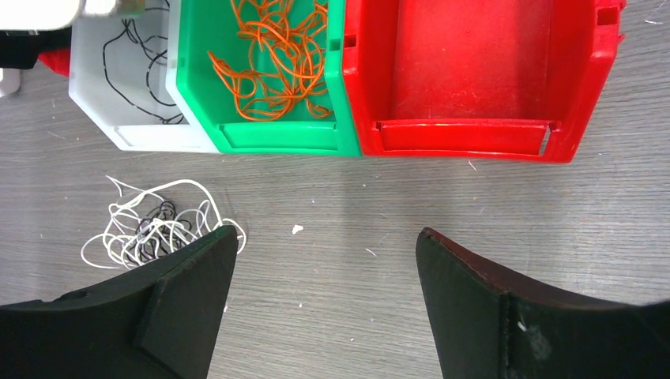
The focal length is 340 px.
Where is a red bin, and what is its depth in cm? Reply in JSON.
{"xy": [476, 74], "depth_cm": 22.9}
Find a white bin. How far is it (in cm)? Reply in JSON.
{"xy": [136, 130], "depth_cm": 29.9}
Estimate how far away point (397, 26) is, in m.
0.25
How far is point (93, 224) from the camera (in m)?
0.39
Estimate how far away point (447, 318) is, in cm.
11.0
